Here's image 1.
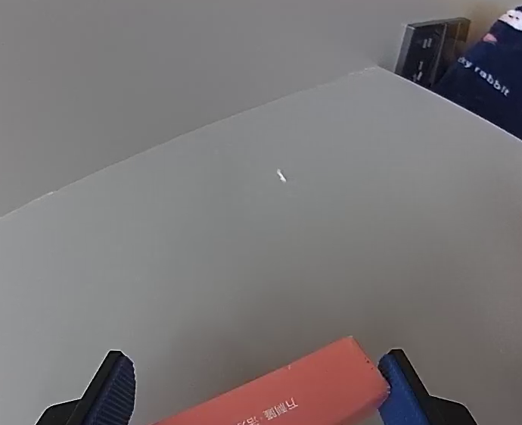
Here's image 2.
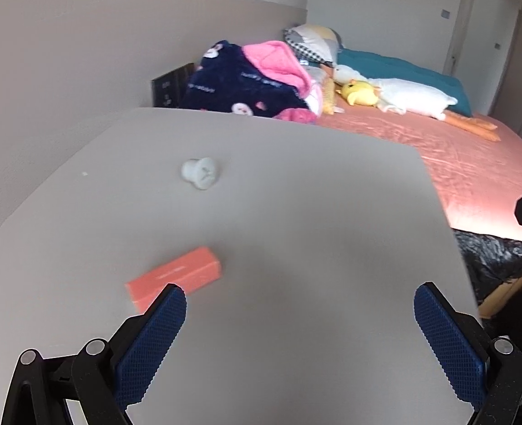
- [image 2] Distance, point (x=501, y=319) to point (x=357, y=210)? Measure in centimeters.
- about 50.9 centimeters
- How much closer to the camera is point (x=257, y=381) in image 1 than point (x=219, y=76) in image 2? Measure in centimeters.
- 43.2 centimeters
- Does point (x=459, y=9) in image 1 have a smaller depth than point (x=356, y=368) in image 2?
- no
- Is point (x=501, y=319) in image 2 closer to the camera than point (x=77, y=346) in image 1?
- no
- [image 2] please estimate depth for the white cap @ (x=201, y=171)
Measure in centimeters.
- about 26.8 centimeters
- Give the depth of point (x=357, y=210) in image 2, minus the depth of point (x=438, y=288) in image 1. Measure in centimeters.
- 6.8 centimeters
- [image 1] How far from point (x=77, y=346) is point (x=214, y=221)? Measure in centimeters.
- about 8.6 centimeters
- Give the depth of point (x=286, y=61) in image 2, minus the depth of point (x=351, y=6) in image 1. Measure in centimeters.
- 20.7 centimeters
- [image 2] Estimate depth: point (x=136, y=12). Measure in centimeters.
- about 35.3 centimeters
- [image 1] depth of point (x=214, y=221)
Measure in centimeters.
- about 21.2 centimeters
